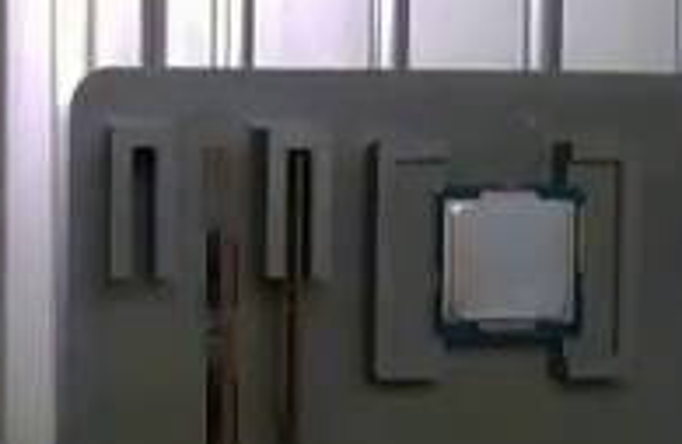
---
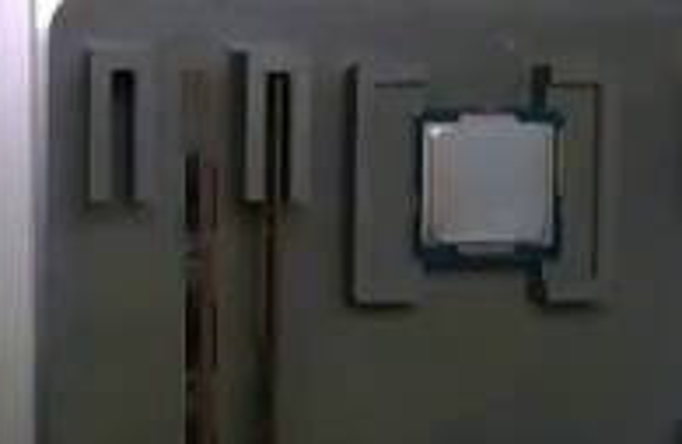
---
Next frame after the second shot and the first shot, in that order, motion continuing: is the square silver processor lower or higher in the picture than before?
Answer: lower
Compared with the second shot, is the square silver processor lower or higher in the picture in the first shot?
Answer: lower
